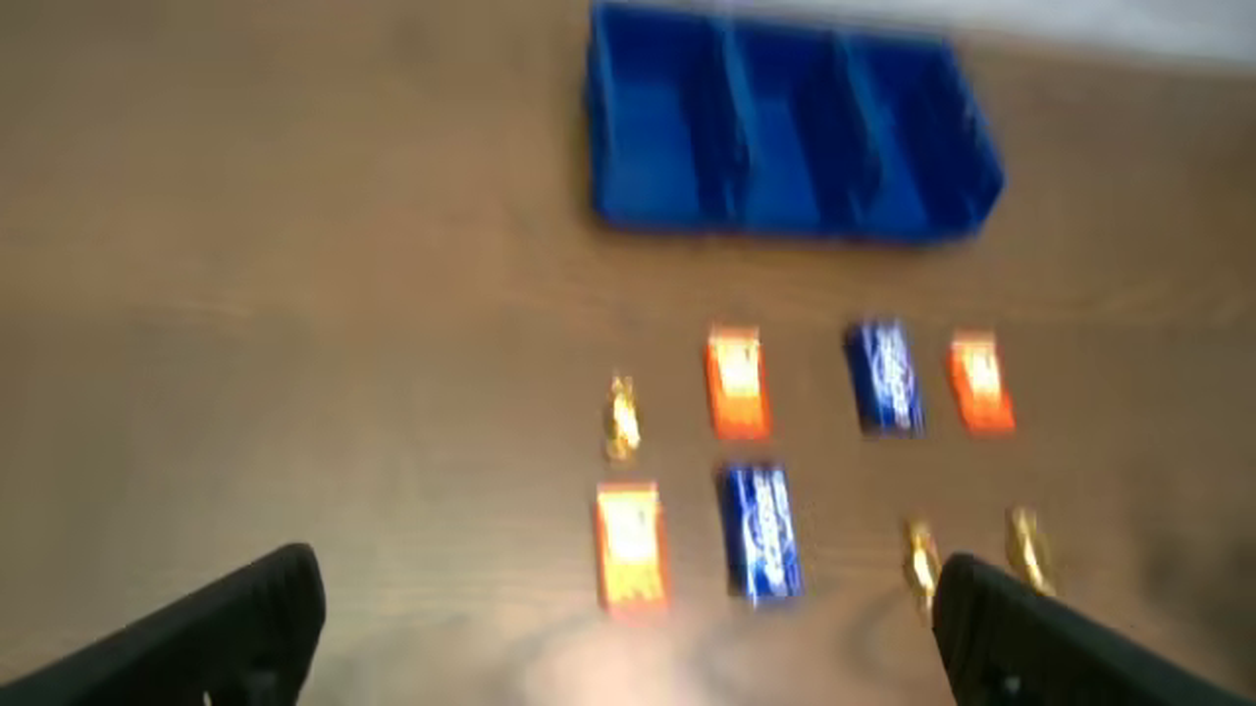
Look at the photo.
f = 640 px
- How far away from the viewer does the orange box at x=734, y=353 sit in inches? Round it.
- About 18 inches.
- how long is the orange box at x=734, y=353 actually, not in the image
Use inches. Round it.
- Estimated 3 inches.
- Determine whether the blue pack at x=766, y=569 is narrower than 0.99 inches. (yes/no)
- no
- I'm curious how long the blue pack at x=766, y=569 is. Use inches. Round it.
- It's about 3 inches long.
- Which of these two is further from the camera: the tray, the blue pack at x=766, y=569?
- The tray is further away.
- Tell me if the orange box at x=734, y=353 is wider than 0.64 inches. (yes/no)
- yes
